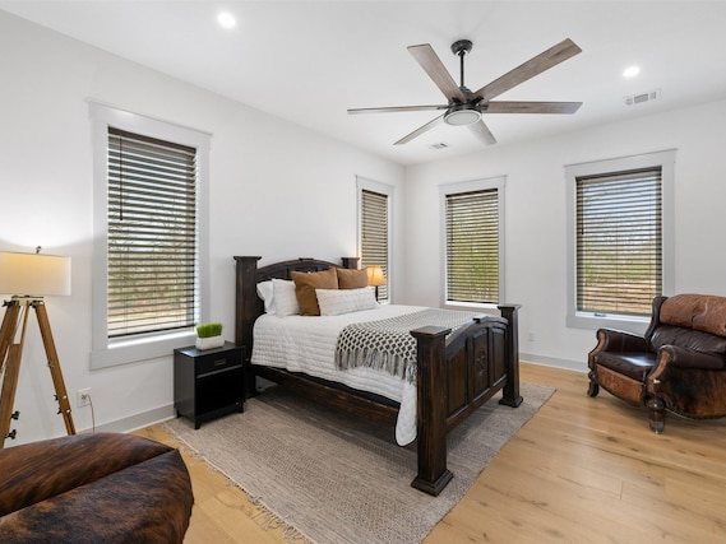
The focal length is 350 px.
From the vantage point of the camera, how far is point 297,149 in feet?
13.8

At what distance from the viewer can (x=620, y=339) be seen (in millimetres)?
3313

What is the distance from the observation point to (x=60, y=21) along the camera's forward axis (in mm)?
2501

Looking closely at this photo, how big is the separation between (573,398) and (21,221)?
4.76 m

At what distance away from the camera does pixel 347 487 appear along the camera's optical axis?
6.96 feet

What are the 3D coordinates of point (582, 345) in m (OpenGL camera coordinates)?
(2.70, -0.91, -4.19)

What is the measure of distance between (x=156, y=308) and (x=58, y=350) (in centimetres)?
69

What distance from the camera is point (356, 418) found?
305cm

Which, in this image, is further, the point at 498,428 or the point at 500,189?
the point at 500,189

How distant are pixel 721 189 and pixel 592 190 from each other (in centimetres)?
114

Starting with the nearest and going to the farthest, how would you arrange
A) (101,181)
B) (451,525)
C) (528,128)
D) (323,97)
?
(451,525) → (101,181) → (323,97) → (528,128)

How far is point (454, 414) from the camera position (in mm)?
2357

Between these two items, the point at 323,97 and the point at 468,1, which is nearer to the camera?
the point at 468,1

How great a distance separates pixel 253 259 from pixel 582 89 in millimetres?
3582

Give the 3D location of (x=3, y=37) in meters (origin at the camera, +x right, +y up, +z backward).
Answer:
(-2.35, 1.54, -2.41)

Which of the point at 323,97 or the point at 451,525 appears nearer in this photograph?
the point at 451,525

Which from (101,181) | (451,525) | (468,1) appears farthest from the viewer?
(101,181)

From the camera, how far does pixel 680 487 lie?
2.01 meters

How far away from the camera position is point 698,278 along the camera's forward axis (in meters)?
3.50

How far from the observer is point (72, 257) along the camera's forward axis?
2.67 meters

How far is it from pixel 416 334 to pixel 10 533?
1681 millimetres

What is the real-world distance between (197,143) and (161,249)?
1.03 meters

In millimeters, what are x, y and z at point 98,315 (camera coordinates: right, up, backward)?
(-2017, -333, -2782)
